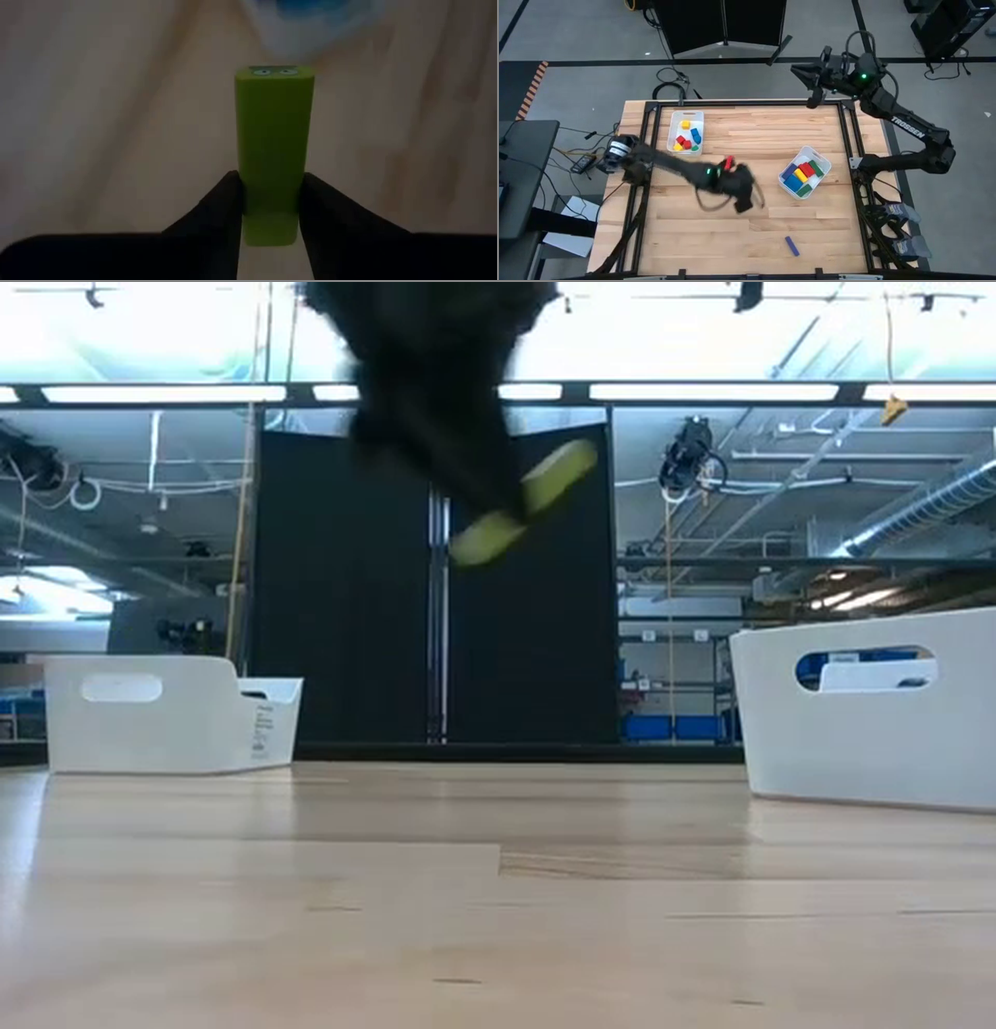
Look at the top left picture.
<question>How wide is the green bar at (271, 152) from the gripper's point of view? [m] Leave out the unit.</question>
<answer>0.024</answer>
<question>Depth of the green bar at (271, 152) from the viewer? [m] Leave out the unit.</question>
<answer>0.087</answer>
